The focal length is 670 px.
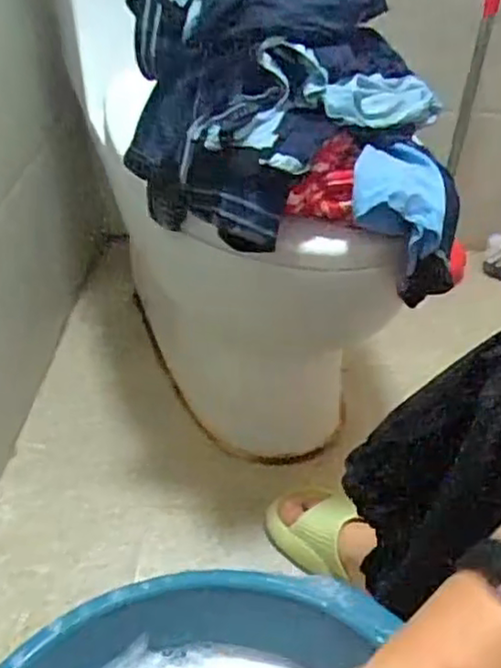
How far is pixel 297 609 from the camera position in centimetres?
52.6

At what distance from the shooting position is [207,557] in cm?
82.7

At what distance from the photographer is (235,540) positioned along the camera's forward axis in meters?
0.838

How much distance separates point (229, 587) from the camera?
1.741ft

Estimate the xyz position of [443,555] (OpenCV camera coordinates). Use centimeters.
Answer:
(15.4, 17.6, 51.3)

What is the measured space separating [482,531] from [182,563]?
43.5cm

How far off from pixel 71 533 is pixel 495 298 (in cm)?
90.3

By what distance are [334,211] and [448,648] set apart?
15.63 inches

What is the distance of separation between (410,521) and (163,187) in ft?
1.208

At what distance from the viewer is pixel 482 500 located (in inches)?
19.51

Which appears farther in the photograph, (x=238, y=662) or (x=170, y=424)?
(x=170, y=424)

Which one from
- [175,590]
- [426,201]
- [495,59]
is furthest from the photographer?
[495,59]

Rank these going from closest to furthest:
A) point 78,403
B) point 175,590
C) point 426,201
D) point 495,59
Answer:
point 175,590 < point 426,201 < point 78,403 < point 495,59

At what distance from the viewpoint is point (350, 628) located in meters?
0.512

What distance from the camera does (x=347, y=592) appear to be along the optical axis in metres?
0.511

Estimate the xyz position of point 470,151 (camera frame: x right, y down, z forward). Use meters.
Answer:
(0.394, -0.324, 1.218)

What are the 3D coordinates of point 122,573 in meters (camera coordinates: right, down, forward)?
(-0.161, 0.298, 0.818)

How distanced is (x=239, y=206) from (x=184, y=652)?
0.389 meters

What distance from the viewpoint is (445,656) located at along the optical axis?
27.8 cm

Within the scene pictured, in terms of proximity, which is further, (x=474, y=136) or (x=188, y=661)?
(x=474, y=136)

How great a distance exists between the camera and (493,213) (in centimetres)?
134.8

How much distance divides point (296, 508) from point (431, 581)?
0.318 metres

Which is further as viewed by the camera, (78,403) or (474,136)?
(474,136)
